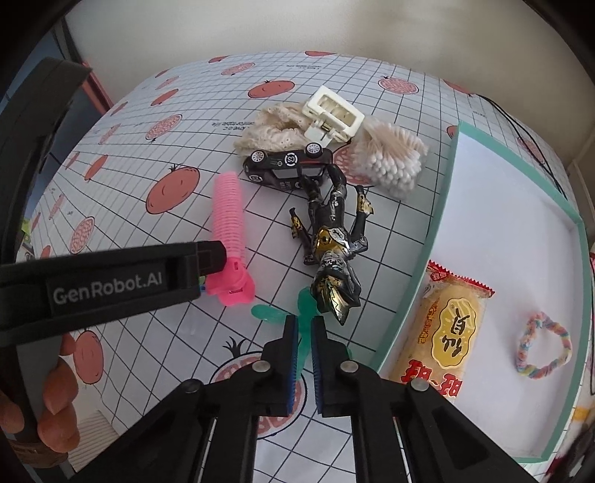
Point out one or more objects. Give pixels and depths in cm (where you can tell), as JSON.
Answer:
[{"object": "cream lace scrunchie", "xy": [272, 130]}, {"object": "black toy car", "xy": [286, 164], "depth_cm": 16.4}, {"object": "teal-rimmed white tray", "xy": [443, 208], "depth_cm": 13.6}, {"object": "pastel braided bracelet", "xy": [543, 342]}, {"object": "wrapped rice cracker", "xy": [446, 327], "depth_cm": 10.9}]

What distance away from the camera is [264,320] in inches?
5.97

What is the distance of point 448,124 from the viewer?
21.5 cm

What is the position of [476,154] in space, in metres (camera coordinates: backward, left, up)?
(-0.186, -0.203, 0.126)

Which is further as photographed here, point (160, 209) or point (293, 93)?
point (293, 93)

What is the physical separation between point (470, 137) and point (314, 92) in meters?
0.215

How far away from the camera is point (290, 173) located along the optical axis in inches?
6.52

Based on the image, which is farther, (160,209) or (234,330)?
(160,209)

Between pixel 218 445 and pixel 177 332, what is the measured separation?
0.135 metres

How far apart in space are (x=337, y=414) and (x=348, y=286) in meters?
0.074

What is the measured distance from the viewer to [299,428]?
12.1 cm

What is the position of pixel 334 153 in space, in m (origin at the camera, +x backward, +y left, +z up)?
(-0.203, -0.032, 0.106)

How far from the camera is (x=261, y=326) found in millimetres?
150

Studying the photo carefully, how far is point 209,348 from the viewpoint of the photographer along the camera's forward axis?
0.483ft

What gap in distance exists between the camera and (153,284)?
0.061m

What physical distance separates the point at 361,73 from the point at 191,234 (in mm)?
369

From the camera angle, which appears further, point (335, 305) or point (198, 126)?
point (198, 126)

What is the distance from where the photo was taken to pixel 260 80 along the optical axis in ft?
0.967
